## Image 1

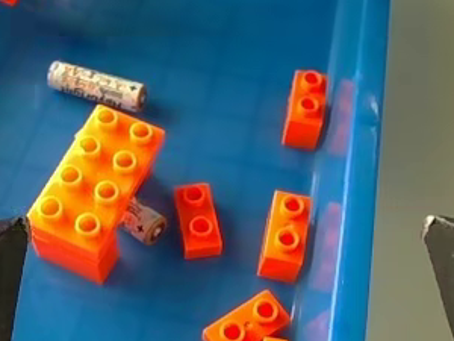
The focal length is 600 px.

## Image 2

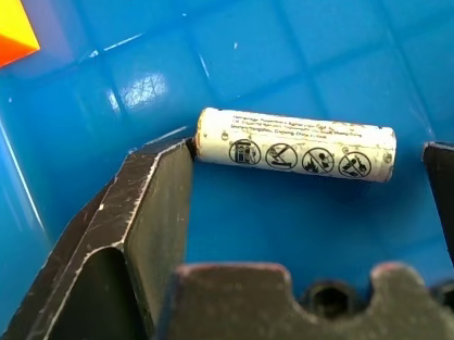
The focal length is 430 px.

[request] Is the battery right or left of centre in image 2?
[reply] Right
